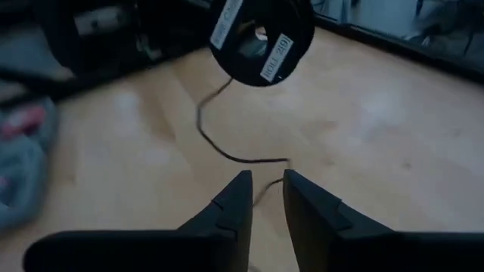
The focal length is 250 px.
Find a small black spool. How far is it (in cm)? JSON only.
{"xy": [258, 60], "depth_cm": 16.2}
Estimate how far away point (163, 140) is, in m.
0.32
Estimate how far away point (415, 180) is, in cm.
21.7
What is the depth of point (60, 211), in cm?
26.5
